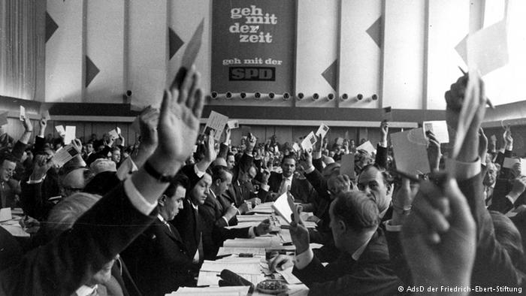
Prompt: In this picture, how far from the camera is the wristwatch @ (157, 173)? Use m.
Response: 1.21 m

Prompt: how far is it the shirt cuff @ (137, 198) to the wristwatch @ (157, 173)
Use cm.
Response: 7 cm

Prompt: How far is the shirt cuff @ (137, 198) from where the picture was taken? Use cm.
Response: 123 cm

